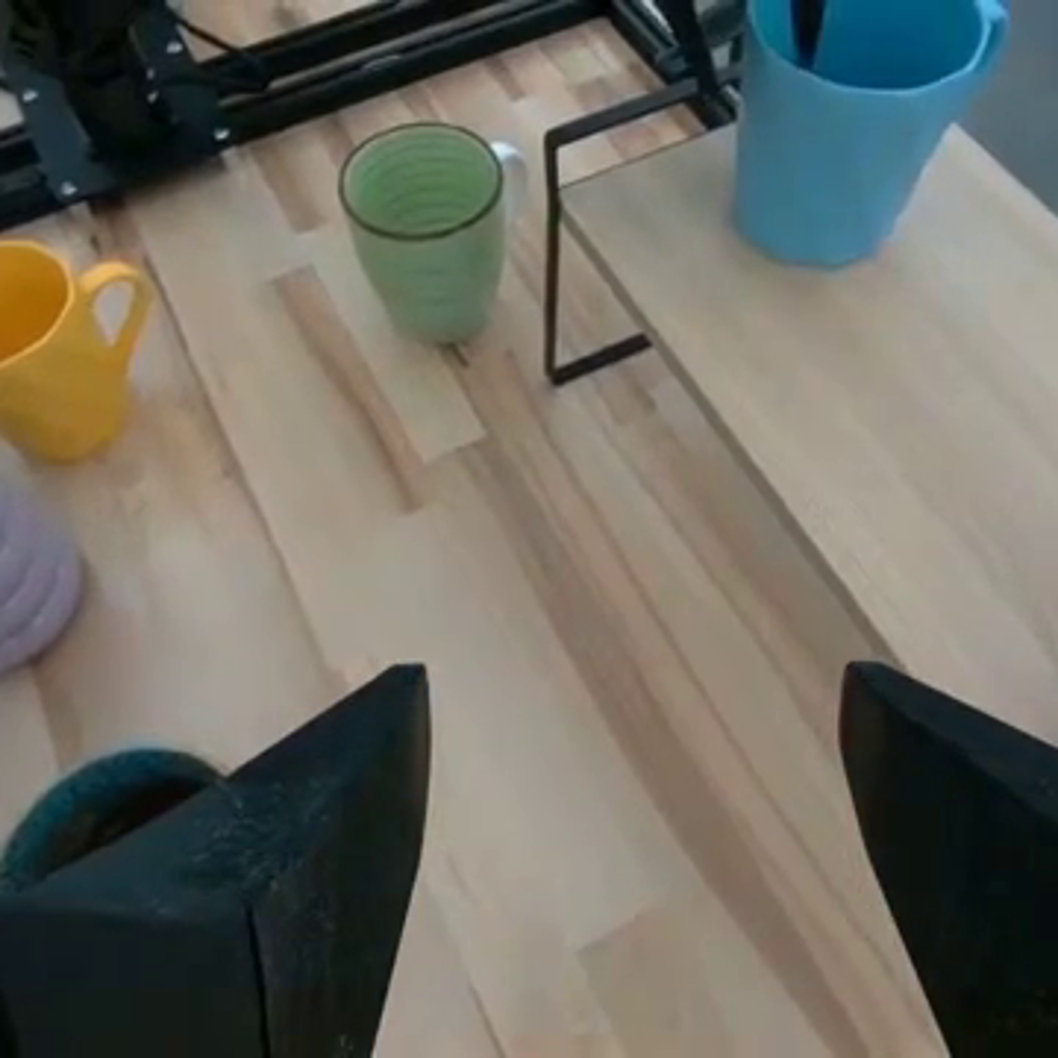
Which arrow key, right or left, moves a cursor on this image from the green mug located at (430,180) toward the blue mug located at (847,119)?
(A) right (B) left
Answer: A
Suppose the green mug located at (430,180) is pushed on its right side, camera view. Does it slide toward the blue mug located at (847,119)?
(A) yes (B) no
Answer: B
